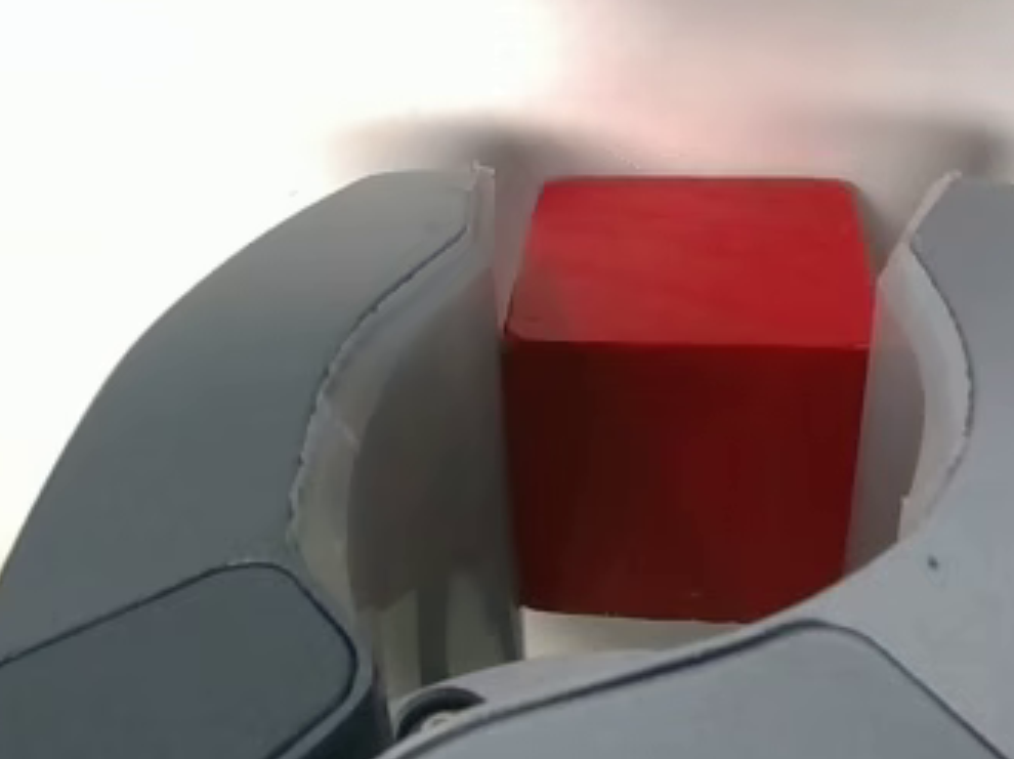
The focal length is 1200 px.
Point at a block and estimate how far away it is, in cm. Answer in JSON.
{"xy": [689, 314], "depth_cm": 12.4}
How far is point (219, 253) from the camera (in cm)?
17.8
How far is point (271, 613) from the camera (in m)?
0.07
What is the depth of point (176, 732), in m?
0.07
